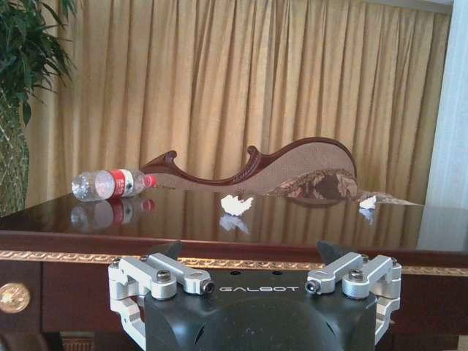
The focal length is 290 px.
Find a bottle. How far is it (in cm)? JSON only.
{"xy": [118, 183], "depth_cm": 62.9}
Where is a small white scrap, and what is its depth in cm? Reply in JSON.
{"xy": [235, 206], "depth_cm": 58.7}
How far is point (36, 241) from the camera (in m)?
0.394
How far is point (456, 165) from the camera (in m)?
2.134
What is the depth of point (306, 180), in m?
1.844
